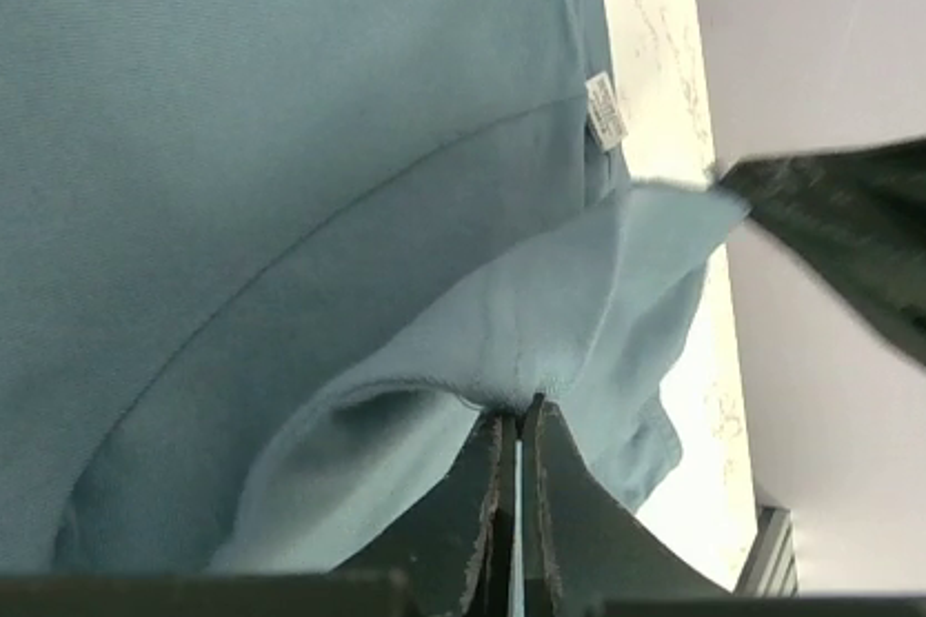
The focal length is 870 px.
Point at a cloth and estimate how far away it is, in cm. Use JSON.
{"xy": [200, 163], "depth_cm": 17.2}
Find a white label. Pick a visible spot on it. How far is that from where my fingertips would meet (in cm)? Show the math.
Where the fingertips would meet: pixel (517, 425), depth ≈ 14.9 cm
White label: pixel (607, 123), depth ≈ 30.3 cm
Ahead = object depth - fingertip depth = 30.3 - 14.9 = 15.4 cm
Right of the fingertips ≈ 2.9 cm
Down from the fingertips ≈ -8.6 cm
Distance = sqrt(ahead^2 + right^2 + down^2) = sqrt(15.4^2 + 2.9^2 + (-8.6)^2) = 17.9 cm
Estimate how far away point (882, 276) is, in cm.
24.2
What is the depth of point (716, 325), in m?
0.463
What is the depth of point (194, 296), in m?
0.172
